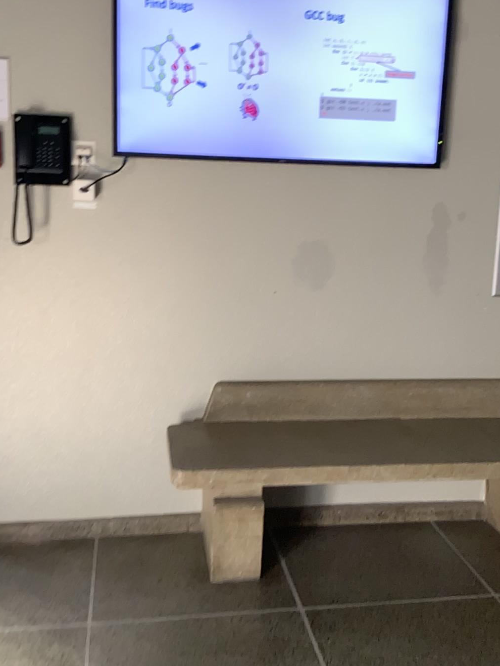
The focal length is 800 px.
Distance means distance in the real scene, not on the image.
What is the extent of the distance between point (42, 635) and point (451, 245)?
2.06 metres

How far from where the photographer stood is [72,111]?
289 centimetres

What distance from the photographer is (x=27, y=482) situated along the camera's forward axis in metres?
3.15

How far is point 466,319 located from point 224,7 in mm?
1556

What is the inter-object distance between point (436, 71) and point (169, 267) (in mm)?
1285

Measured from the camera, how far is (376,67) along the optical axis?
297 centimetres

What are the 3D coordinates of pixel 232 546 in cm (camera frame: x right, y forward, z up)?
(-6, 282, -74)

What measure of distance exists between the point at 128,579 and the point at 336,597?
0.74m

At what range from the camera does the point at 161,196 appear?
9.87 ft

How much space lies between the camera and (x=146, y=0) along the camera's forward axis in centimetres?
280

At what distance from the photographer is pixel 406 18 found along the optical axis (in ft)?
9.69

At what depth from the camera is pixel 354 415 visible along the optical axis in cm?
315

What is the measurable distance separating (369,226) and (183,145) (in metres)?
0.80

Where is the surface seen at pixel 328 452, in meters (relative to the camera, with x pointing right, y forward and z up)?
(0.28, 2.86, -0.43)

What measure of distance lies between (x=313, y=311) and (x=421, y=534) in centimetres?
100

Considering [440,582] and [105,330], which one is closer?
[440,582]

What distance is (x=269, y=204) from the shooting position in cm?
307

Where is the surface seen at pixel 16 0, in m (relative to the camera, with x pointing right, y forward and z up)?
(-0.82, 2.79, 1.17)

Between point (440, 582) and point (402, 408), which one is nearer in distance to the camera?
point (440, 582)

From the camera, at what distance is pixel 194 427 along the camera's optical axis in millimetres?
3004
